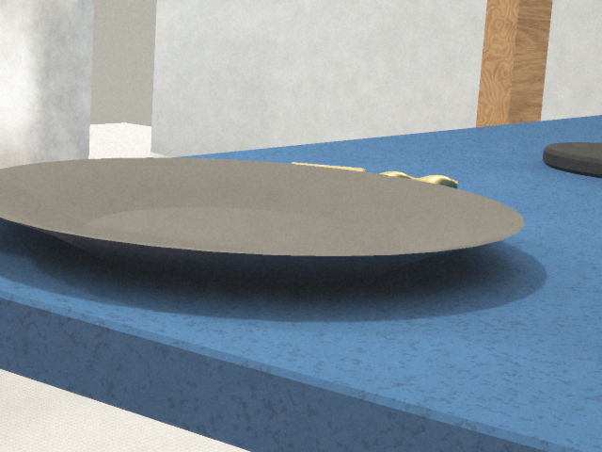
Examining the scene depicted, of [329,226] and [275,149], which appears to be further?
[275,149]

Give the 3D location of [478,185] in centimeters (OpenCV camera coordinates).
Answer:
(11.8, -2.7, 79.4)

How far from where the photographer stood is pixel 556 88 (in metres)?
3.70

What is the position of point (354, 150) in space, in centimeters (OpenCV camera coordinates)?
(4.2, -6.0, 94.9)

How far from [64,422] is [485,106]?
913 millimetres

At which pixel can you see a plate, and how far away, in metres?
[248,217], 0.601 metres

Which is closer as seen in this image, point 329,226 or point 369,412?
point 369,412

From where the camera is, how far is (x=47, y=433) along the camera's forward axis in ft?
6.58

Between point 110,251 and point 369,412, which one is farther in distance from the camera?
point 110,251

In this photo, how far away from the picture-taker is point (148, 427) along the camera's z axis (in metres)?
2.06

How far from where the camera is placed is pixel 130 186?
0.62 meters

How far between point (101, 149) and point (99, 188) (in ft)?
16.91

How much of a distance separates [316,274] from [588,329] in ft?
0.35

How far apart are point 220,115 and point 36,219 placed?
4.71 m

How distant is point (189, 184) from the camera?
2.103 feet

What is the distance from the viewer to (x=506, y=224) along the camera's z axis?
531 millimetres

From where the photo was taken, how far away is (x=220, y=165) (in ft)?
2.18

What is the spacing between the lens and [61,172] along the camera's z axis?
0.61 metres
